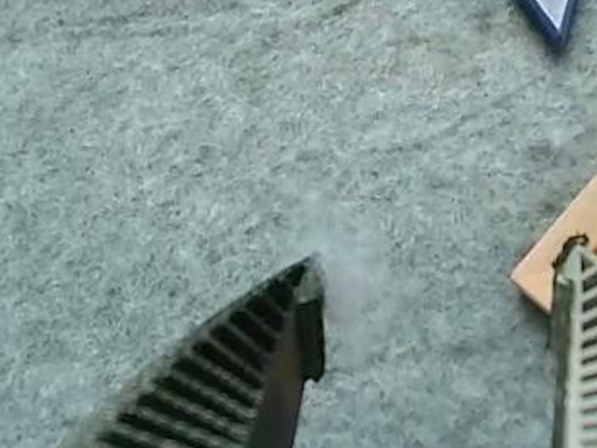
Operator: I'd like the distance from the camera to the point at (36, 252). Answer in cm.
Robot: Around 21 cm
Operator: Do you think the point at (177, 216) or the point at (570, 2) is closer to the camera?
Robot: The point at (570, 2)
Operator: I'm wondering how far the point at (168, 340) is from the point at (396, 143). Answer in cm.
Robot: Around 7 cm
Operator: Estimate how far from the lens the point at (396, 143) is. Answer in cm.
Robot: Around 18 cm
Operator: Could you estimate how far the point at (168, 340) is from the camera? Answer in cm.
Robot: Around 19 cm
